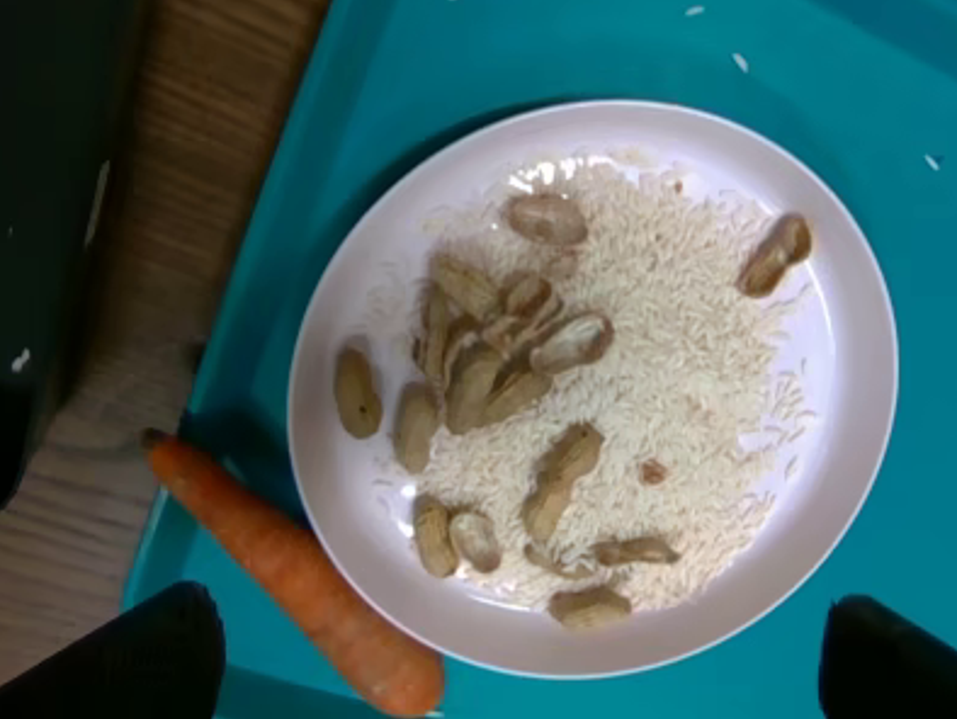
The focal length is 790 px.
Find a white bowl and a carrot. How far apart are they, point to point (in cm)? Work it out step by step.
White bowl: pixel (504, 637), depth ~ 26.3 cm
Carrot: pixel (384, 661), depth ~ 24.5 cm
Offset across the image ~ 3.7 cm
Depth offset = 26.3 - 24.5 = 1.8 cm
Total distance = sqrt(offset across the image**2 + depth offset**2) = sqrt(3.7**2 + 1.8**2) = 4.1 cm
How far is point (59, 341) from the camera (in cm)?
21.1
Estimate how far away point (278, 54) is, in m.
0.217
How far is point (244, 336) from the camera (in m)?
0.226
